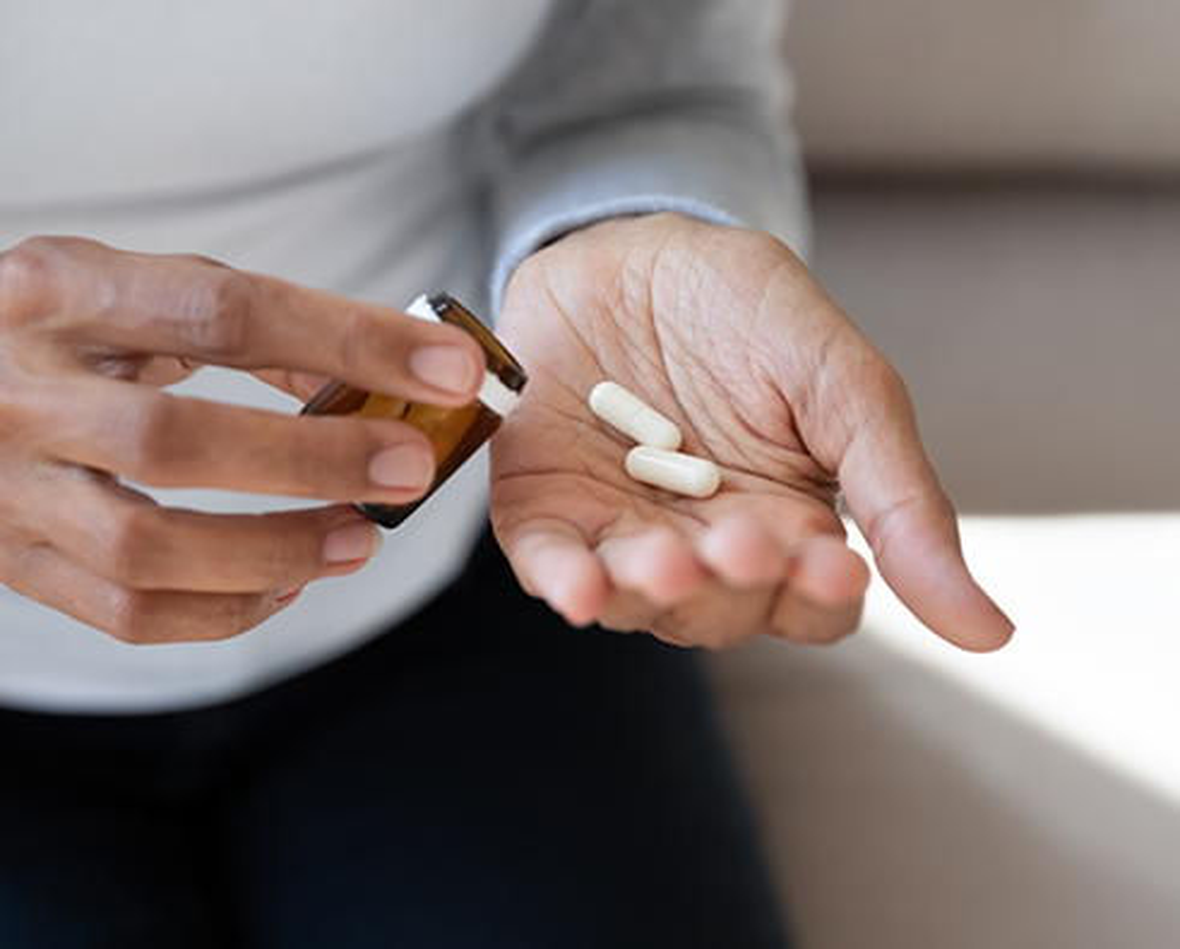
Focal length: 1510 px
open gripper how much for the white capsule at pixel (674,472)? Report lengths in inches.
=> 0.3 in
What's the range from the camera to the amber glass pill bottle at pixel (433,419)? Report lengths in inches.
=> 10.6 in
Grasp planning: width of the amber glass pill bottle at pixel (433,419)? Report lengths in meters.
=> 0.028 m
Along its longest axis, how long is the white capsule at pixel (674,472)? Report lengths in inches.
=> 0.7 in
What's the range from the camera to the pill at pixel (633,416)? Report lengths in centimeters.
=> 30.3 cm
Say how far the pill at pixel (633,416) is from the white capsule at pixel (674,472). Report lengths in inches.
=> 0.8 in
